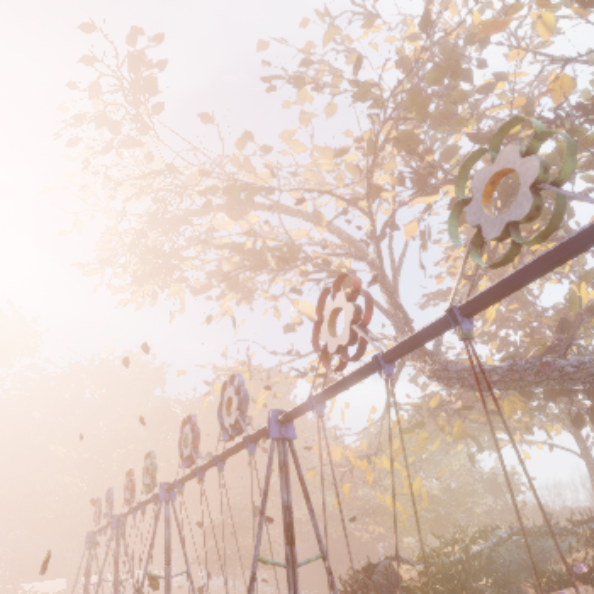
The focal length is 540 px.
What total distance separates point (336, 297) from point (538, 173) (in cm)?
279

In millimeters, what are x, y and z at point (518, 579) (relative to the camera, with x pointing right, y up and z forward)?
(5747, -7425, 13716)

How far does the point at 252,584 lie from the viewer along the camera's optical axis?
248 inches

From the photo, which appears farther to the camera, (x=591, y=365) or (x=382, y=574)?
(x=591, y=365)

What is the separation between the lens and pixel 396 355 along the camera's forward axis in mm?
5543

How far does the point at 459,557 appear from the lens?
1598 cm

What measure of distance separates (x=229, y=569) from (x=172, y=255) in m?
32.3

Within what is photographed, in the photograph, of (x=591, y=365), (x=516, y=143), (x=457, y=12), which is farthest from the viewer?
(x=457, y=12)

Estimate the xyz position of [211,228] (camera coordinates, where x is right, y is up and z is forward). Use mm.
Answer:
(-4327, 3173, 27209)

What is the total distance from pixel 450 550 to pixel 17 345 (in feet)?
235

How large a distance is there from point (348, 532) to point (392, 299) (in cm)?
5233

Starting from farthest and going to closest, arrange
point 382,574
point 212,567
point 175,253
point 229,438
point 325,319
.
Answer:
point 212,567 > point 175,253 > point 382,574 > point 229,438 > point 325,319

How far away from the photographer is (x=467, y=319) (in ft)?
16.0

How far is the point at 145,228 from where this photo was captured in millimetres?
26282

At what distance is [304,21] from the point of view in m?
24.1

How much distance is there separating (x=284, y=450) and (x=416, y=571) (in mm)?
10270

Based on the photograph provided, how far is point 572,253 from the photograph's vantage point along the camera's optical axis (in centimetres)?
409

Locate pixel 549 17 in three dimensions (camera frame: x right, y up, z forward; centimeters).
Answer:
(980, 1072, 2432)

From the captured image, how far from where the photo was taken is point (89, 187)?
76.3 ft

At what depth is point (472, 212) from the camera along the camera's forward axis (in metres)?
4.98

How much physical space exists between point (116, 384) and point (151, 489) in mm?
63873

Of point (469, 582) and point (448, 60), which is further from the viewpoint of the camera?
point (448, 60)

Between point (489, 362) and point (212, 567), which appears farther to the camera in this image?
point (212, 567)
